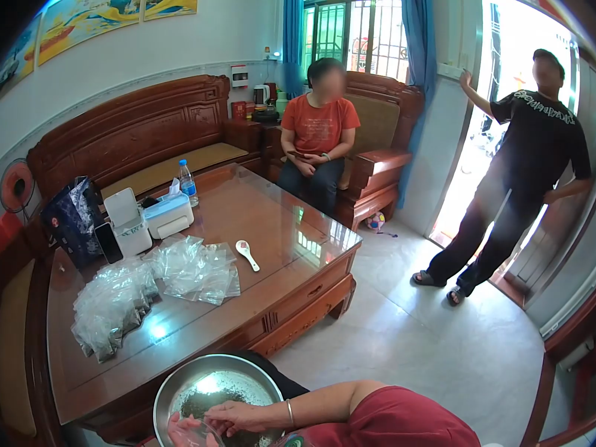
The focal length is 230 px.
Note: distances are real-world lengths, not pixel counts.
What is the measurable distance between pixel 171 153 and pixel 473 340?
2800 mm

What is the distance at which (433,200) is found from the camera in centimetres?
157.4

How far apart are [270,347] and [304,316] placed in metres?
0.173

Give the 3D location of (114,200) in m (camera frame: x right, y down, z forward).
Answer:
(-0.726, -0.114, 0.687)

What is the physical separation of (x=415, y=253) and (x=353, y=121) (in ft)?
3.488

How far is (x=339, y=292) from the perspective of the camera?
2.999 ft

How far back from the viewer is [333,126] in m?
1.353

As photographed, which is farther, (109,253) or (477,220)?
(477,220)

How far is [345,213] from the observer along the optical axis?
1399mm

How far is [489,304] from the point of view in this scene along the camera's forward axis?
1.204 metres

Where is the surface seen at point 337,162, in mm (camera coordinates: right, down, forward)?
(267, -415, 1497)

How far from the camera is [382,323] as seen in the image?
3.644 feet

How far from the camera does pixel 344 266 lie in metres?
0.861

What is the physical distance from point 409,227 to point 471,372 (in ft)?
4.381

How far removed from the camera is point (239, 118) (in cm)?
232.0

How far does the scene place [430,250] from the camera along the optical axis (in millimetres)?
1610

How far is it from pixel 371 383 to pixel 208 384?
40.6 cm

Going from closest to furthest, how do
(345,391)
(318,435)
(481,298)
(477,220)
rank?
(318,435) < (345,391) < (477,220) < (481,298)

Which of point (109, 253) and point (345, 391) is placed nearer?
point (345, 391)

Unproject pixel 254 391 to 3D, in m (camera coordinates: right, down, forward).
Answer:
(-0.107, 0.397, 0.429)

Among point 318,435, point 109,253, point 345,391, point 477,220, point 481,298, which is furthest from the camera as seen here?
point 481,298

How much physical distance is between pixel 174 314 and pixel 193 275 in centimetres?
13.7
